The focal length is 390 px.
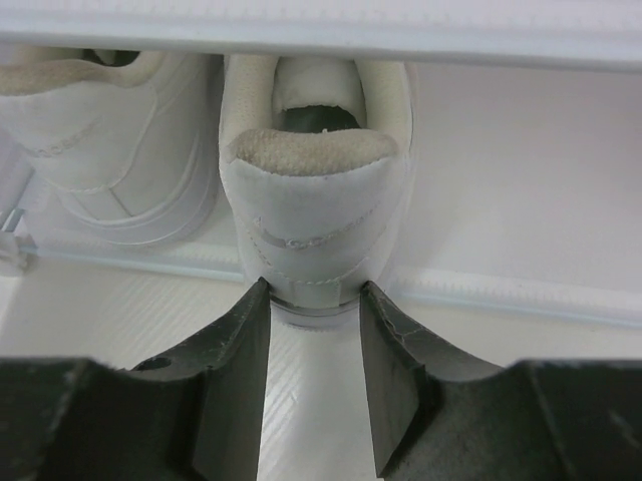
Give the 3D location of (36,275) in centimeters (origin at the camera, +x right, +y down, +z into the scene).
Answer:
(-16.7, 2.0, 22.8)

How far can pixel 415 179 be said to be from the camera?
0.223 metres

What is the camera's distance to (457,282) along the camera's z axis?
211 mm

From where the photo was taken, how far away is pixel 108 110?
0.135 metres

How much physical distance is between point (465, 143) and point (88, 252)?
0.756 ft

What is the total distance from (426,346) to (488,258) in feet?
0.459

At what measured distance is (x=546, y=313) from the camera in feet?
0.663

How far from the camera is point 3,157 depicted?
261 millimetres

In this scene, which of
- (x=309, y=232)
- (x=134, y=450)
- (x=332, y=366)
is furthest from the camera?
(x=332, y=366)

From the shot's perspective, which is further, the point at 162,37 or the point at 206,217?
the point at 206,217

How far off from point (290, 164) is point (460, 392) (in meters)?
0.069

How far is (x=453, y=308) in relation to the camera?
0.206m

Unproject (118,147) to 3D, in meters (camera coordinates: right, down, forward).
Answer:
(-0.077, -0.036, 0.149)

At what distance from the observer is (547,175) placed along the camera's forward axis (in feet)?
0.719

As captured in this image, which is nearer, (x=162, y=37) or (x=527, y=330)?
(x=162, y=37)

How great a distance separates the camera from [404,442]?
2.83 inches

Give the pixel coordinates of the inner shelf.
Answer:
[321, 30]

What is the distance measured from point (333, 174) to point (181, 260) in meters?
0.149
